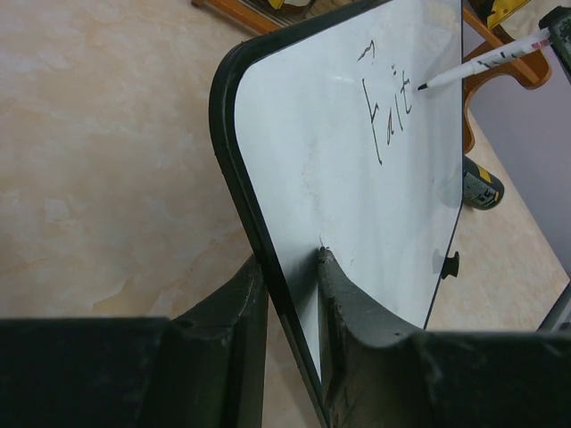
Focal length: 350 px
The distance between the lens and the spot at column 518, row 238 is sixty-three centimetres.
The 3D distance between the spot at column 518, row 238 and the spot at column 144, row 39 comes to sixty-seven centimetres.
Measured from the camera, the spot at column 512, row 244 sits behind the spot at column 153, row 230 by thirty-five centimetres.
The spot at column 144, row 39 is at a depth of thirty-three centimetres.
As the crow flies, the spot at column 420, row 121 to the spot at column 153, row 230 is twenty-two centimetres.
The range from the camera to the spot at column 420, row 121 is twenty-six centimetres.
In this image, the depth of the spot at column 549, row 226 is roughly seventy-five centimetres.
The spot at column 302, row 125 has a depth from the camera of thirteen centimetres.
